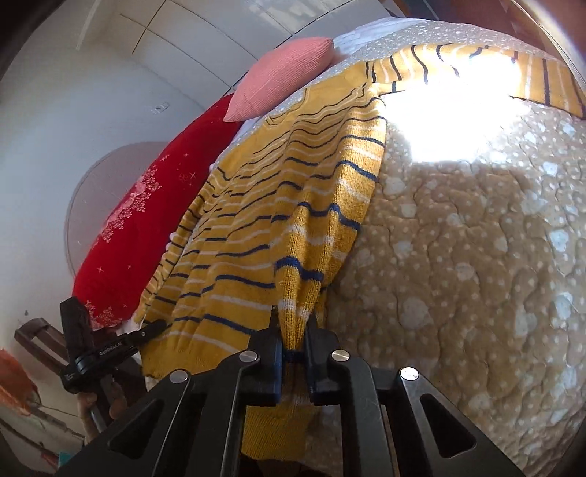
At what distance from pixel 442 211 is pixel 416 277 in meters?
0.04

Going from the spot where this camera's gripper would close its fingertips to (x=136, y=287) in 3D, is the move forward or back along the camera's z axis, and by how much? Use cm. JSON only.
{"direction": "forward", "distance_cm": 44.0}

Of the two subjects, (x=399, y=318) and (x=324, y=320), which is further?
(x=324, y=320)

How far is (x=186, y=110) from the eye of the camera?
1.84 metres

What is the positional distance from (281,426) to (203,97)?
2.71 meters

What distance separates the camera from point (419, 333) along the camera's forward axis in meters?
0.09

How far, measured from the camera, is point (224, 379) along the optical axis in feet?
0.21

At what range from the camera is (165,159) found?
0.64 meters

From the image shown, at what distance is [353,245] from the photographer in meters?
0.14

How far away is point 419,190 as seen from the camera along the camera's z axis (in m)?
0.12

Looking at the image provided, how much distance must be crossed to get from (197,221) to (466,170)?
18.40 inches

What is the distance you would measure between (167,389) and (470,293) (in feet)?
0.42

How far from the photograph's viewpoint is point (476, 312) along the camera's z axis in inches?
2.81

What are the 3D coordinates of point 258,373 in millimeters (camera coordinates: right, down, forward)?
(-11, 43, 73)

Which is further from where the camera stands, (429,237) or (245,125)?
(245,125)

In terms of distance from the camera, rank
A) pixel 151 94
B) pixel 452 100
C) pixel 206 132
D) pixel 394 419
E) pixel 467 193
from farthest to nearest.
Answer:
pixel 151 94 → pixel 206 132 → pixel 452 100 → pixel 467 193 → pixel 394 419

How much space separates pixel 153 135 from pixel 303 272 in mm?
2113

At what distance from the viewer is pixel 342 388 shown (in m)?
0.07

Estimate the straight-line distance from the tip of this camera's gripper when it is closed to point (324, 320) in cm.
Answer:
2.0

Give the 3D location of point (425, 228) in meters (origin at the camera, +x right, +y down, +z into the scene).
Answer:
(0.076, -0.014, 0.109)

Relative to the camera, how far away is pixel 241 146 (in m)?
0.48

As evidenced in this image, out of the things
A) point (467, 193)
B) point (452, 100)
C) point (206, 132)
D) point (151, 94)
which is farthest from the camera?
point (151, 94)

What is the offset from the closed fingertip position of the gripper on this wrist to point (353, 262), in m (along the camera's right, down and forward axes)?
(0.039, -0.031, 0.006)

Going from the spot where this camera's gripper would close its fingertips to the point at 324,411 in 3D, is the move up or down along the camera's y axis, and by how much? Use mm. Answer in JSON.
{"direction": "down", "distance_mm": 50}

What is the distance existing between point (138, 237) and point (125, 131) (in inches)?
59.98

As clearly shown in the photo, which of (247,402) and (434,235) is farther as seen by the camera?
(434,235)

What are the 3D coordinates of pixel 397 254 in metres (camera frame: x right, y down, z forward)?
(0.061, 0.001, 0.115)
